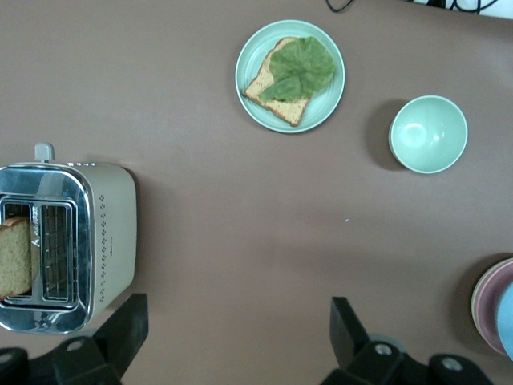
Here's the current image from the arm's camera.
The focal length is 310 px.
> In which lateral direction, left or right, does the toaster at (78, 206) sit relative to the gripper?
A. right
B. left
B.
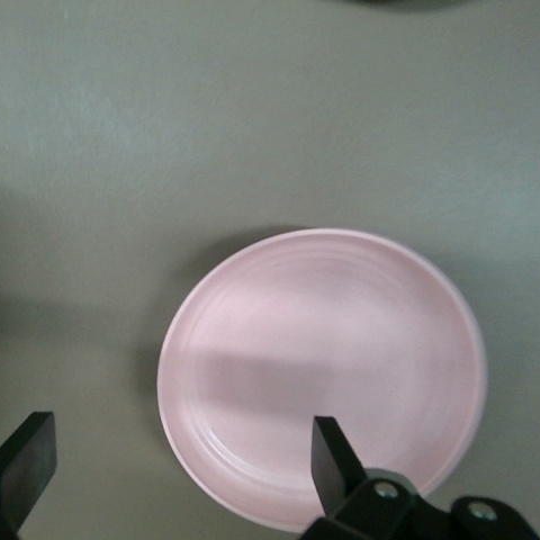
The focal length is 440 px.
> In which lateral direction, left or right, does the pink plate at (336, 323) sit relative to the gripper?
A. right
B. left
A.
